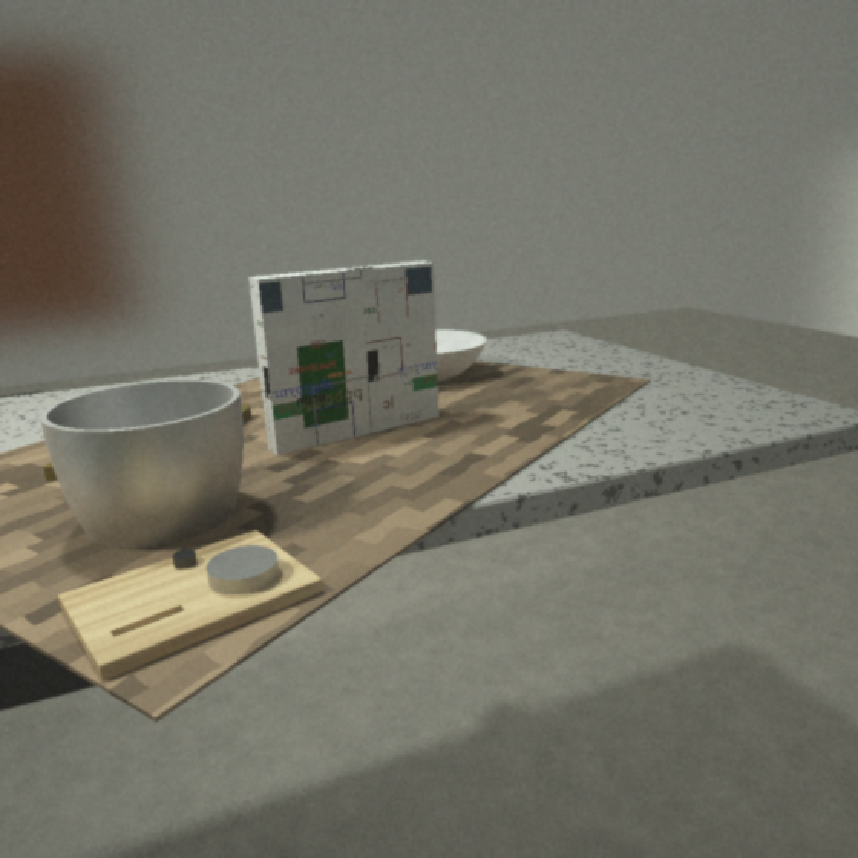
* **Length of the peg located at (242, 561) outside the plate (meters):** 0.01
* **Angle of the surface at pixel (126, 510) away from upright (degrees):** 11
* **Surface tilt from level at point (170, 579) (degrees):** 0
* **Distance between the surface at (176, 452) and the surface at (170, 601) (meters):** 0.10
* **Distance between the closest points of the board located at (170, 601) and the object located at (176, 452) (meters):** 0.03
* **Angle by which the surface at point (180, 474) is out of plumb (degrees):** 6
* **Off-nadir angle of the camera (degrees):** 72
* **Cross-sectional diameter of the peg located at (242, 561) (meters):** 0.04
